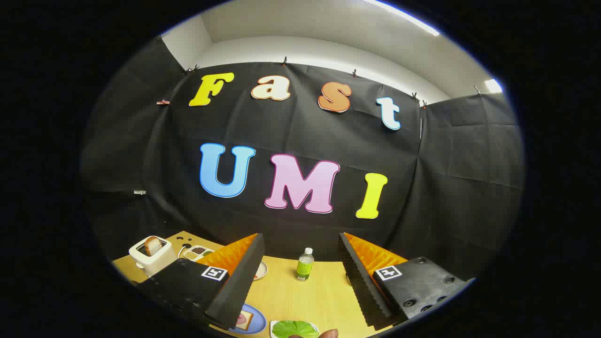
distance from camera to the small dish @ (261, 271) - 0.54 m
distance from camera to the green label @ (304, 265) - 0.50 m
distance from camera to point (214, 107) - 0.74 m
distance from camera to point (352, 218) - 0.80 m
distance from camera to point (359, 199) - 0.81 m
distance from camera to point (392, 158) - 0.83 m
